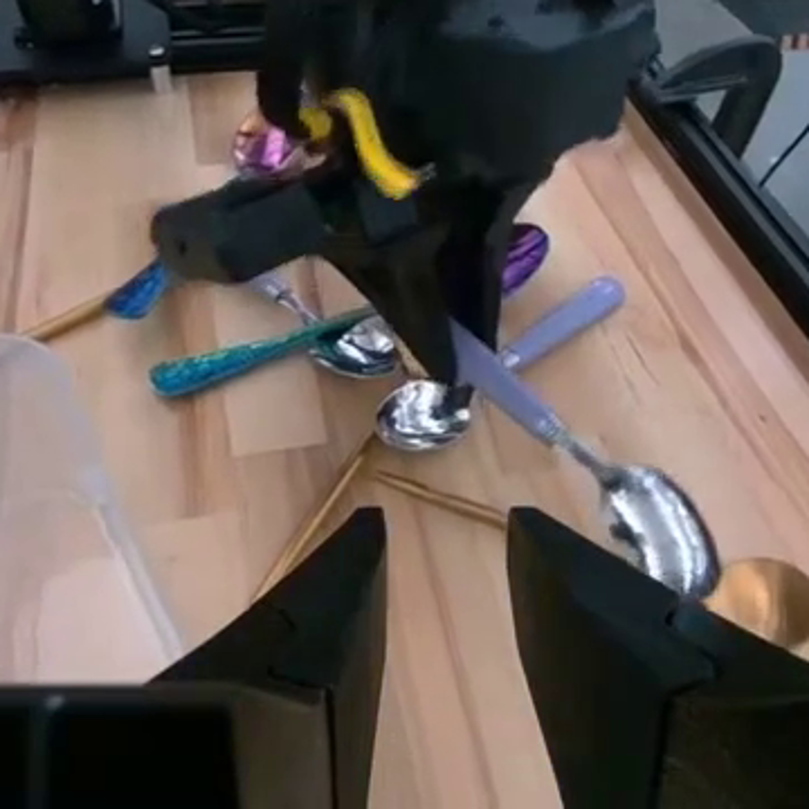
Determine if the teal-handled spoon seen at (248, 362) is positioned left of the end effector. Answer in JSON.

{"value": true}

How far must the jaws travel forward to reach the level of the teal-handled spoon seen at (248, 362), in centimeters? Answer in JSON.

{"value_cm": 22.7}

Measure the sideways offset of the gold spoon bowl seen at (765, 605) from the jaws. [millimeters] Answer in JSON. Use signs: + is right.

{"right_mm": 135}

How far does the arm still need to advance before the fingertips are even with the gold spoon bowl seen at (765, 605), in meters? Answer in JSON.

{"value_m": 0.140}

